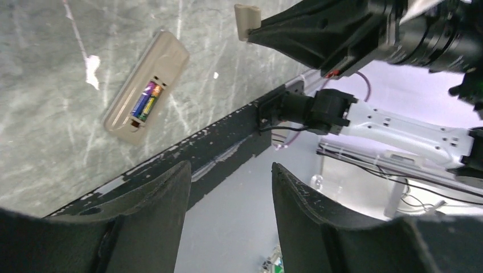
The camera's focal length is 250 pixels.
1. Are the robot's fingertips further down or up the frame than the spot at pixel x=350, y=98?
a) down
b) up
a
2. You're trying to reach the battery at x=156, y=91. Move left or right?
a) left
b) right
a
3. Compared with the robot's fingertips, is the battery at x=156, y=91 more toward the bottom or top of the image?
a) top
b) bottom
a
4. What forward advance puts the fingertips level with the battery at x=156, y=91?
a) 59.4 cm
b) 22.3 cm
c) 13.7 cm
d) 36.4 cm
c
